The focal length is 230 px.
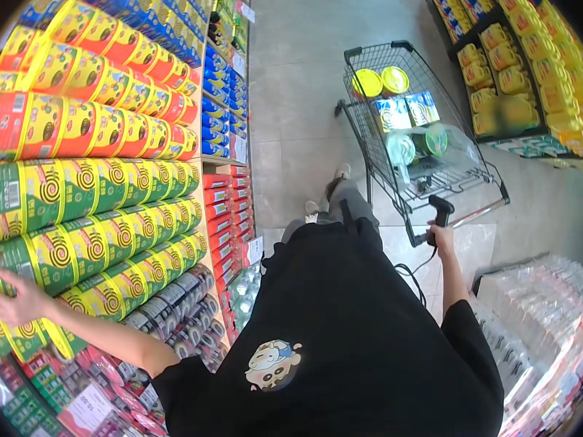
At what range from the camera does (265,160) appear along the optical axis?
5.293 ft

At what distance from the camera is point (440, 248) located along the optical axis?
1.752ft

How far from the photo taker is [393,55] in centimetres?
77.3

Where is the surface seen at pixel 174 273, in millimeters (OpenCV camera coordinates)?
(-389, 179, 658)

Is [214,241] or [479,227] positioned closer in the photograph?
[214,241]

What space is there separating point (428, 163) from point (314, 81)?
40.27 inches

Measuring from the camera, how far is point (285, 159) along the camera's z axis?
1.579m

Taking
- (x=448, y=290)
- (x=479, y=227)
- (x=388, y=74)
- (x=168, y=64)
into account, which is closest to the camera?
(x=448, y=290)

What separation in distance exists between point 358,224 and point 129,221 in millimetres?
612

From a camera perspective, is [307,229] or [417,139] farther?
[417,139]

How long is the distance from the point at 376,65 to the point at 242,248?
123.5 cm

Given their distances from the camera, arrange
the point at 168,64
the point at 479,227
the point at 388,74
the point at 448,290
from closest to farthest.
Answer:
the point at 448,290
the point at 168,64
the point at 388,74
the point at 479,227

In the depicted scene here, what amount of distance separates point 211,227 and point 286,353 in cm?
76.6

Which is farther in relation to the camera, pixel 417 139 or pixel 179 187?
pixel 417 139

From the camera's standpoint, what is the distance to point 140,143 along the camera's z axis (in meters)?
0.505

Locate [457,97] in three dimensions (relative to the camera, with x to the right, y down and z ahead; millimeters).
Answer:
(1357, -1000, 1255)

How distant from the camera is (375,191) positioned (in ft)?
4.695

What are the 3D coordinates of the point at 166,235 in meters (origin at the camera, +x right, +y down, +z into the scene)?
(-0.405, 0.053, 0.649)

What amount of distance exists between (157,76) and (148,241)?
0.560 metres

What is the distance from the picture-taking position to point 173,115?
68.6cm

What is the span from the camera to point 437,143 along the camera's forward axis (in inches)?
31.91

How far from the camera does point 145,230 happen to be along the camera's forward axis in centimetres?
53.7

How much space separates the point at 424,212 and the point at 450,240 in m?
0.148
